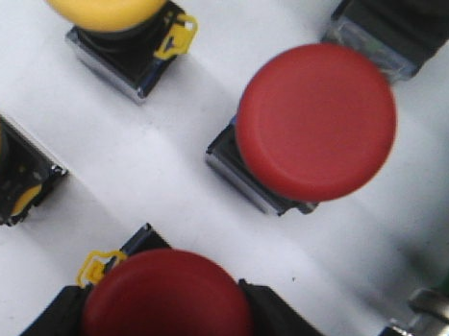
[request] If the image is split into two equal columns numbered 0 and 1 from the left, which holds the red button at 316,117, column 1 or column 0?
[reply] column 1
[request] Someone sees this photo directly on a screen. Which half, right or left, should they look at to find the red button at 316,117?
[reply] right
